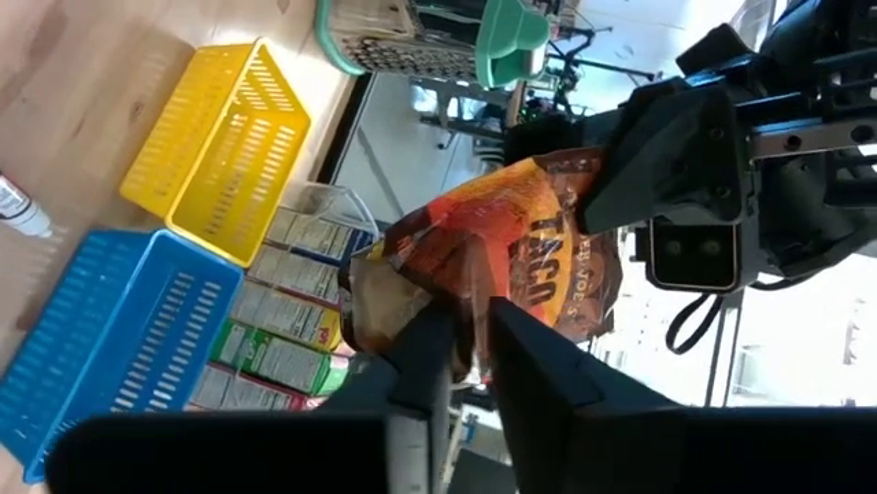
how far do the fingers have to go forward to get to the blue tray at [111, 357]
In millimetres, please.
186

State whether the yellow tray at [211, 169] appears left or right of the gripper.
left

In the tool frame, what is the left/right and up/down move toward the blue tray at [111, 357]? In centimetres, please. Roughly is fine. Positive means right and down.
(-26, 14)

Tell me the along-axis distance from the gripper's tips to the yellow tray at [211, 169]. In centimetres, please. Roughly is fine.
29

